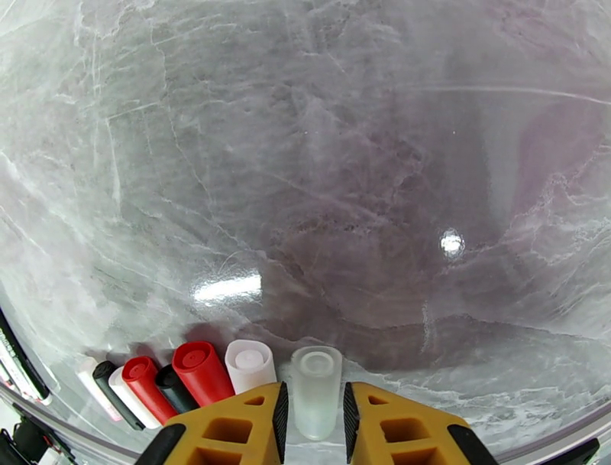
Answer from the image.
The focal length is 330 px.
Question: Which way must you shift to be aligned with the white cap at 249,359: left or right?
Answer: Left

